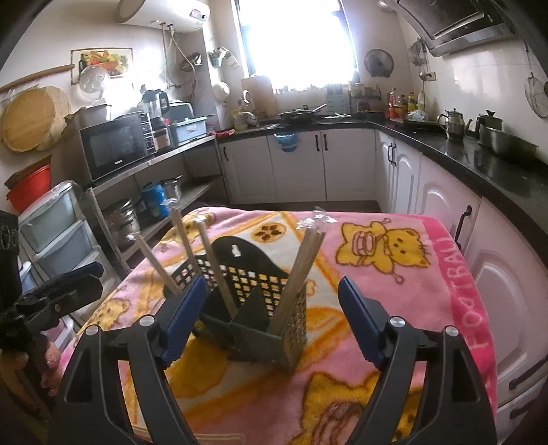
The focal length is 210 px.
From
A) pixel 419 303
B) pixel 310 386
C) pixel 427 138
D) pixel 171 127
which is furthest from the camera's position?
pixel 171 127

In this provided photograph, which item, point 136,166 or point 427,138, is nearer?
point 427,138

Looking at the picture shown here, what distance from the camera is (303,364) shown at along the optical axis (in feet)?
0.78

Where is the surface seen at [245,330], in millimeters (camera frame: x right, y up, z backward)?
(-27, -106, -192)

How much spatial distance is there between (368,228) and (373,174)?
46.37 inches

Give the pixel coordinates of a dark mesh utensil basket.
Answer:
(260, 308)

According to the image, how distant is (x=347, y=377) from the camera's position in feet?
0.67

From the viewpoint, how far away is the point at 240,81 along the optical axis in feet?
5.79

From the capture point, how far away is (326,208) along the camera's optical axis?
1624 mm

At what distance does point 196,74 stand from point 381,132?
171.1 cm

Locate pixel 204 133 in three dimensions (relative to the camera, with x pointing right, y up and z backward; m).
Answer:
(-0.551, 0.743, -1.531)

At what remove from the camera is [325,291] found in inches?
13.50

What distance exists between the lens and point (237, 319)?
213mm

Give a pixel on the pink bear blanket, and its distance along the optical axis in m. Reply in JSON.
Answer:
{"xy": [393, 294], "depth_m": 0.301}

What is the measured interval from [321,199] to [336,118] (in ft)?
2.30

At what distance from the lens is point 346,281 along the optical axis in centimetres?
10.7

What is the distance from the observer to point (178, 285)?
0.866 feet

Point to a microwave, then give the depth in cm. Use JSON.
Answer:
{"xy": [116, 147], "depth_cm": 77.2}

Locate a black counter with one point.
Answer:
(480, 160)

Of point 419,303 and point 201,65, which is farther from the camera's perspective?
point 201,65

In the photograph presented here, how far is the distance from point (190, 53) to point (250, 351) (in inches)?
89.36
